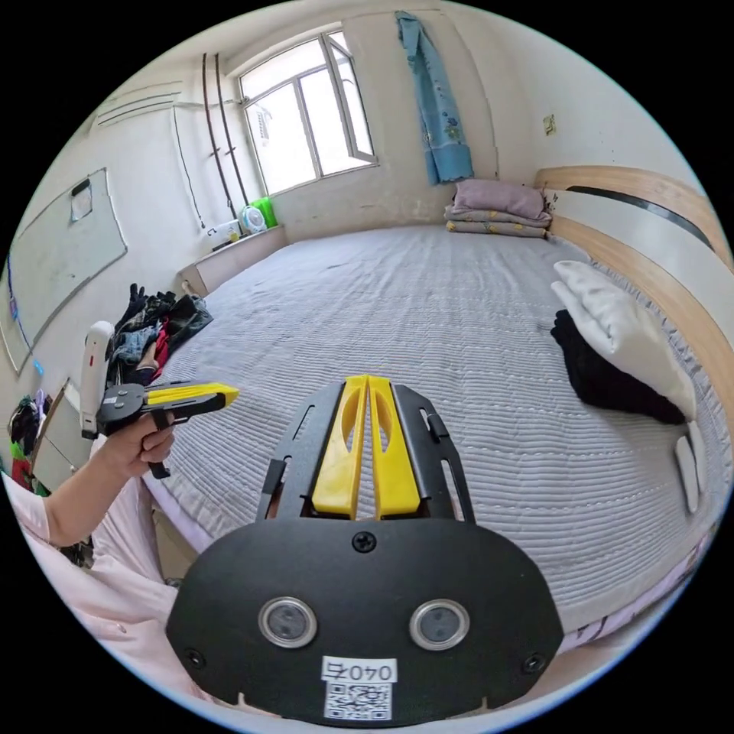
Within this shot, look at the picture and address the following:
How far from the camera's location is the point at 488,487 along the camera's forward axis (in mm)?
180

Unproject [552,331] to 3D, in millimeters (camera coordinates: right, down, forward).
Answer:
(359, -86, 323)

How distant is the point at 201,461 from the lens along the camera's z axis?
0.26m

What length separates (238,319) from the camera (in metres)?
0.65

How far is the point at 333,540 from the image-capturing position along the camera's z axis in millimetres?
44

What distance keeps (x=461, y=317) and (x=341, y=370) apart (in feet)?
0.87

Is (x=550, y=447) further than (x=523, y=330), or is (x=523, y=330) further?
(x=523, y=330)

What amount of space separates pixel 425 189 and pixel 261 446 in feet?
6.15

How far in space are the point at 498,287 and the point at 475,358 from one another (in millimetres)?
327

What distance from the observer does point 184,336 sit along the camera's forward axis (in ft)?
2.07

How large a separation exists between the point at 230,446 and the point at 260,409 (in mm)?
77

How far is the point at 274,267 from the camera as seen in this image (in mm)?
1159

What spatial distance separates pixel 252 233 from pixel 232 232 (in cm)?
23.3

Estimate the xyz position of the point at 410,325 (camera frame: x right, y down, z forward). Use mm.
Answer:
(85, -101, 419)

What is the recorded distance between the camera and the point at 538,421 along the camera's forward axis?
8.48 inches

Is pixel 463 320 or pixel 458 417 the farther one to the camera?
pixel 463 320

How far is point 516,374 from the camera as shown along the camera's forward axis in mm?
277

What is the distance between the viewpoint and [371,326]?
1.458 ft

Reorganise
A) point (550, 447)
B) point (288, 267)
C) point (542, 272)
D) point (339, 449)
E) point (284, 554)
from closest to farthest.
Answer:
point (284, 554) → point (339, 449) → point (550, 447) → point (542, 272) → point (288, 267)

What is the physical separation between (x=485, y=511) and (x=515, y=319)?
38.0cm

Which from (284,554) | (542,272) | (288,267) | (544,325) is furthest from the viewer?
(288,267)

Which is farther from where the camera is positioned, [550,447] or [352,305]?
[352,305]

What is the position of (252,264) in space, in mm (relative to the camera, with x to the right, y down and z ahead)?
(-980, -932, 1523)
